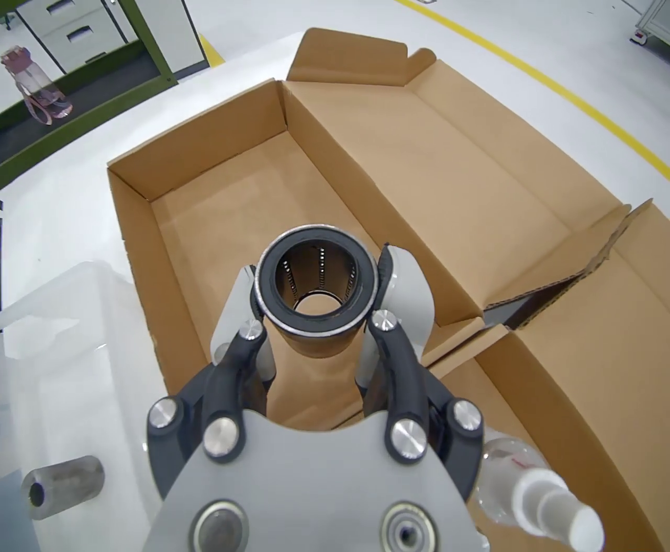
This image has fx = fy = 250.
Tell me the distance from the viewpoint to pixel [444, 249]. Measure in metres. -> 0.187 m, roughly.
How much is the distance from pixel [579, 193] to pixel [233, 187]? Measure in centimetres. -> Somewhere around 40.8 cm.
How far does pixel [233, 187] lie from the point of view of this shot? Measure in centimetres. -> I'd estimate 30.9 cm.
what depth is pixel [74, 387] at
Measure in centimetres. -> Pixel [74, 387] sits about 24.5 cm away.
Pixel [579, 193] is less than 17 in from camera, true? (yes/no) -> yes
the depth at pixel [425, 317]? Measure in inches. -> 3.8 in, roughly.
